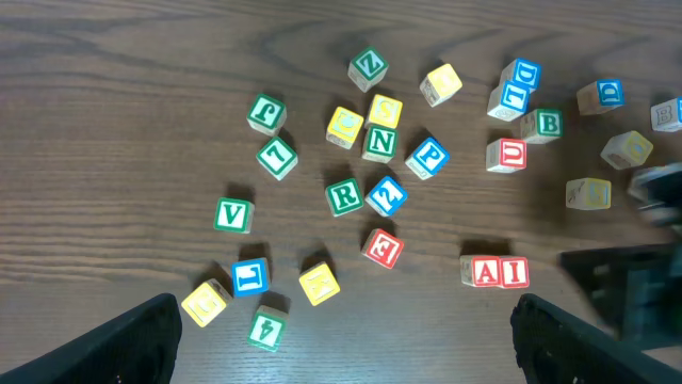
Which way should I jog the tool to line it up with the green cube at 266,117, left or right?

Left.

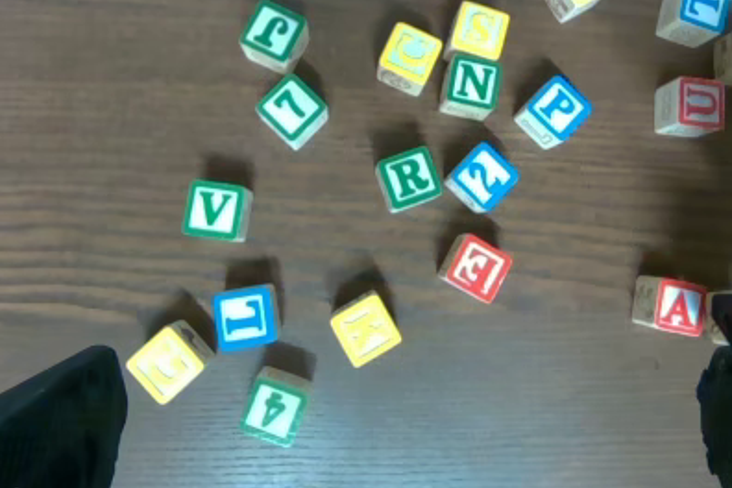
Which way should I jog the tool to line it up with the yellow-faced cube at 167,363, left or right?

Left.

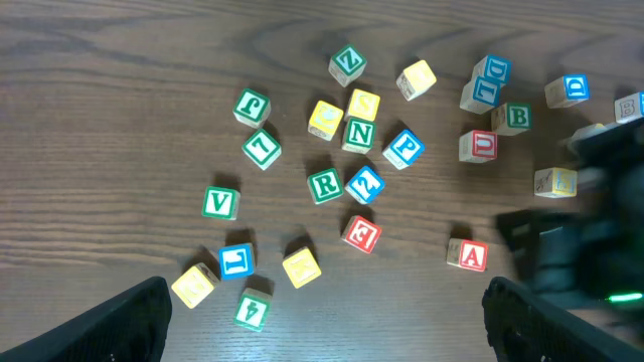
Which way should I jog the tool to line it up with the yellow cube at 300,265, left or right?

Left.

